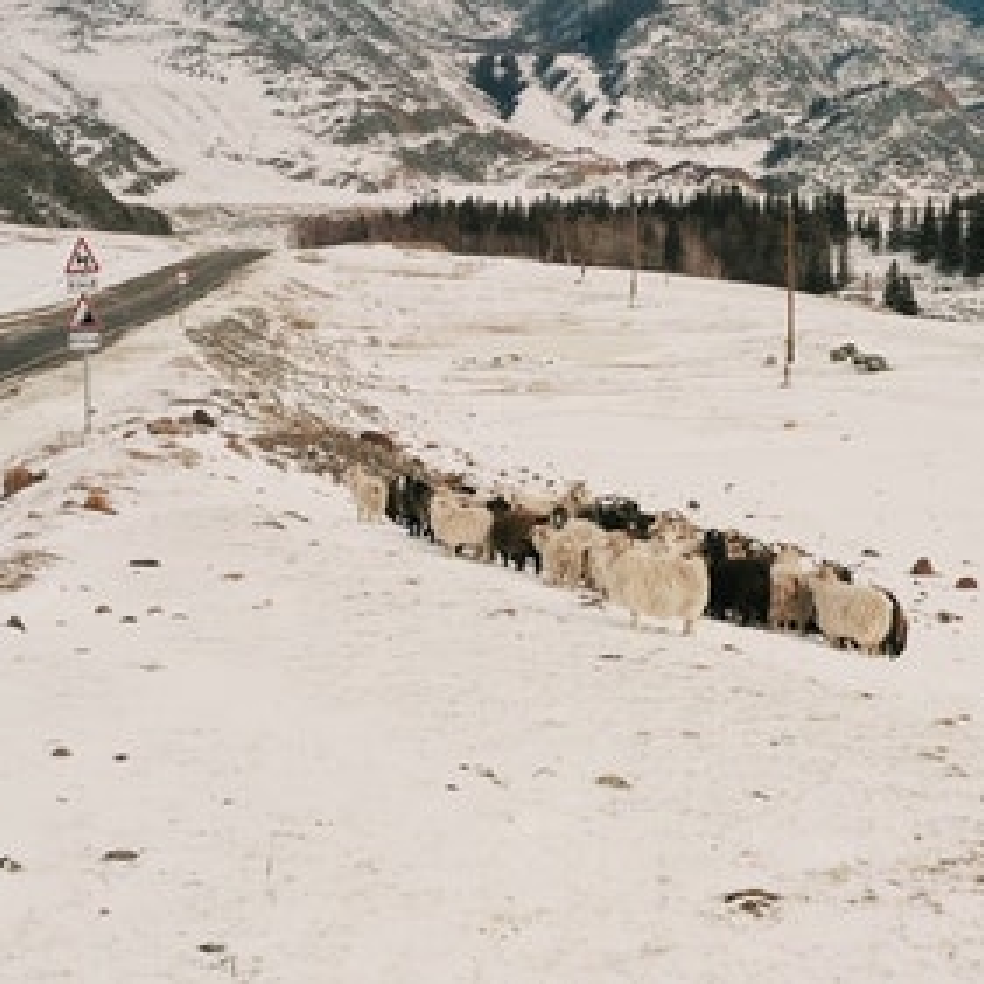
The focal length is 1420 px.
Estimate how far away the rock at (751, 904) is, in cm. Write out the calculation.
Edge pixels: (724, 894), (774, 909)
Physical size: about 33.9 cm
Size in pixels = sqrt((774 - 724)^2 + (909 - 894)^2) = 52 px
Distance = focal length * physical size / size in pixels = 1420 * 33.9 / 52 = 925.7 cm
